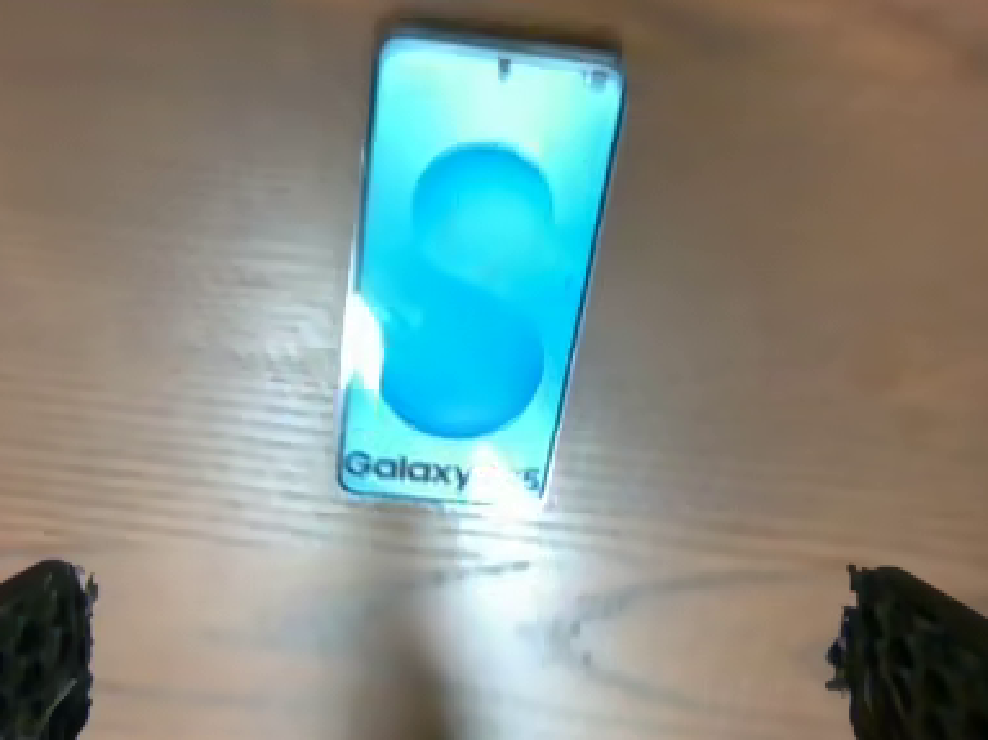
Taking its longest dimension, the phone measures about 144 mm.
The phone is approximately 68 mm in width.
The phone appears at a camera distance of 225 mm.
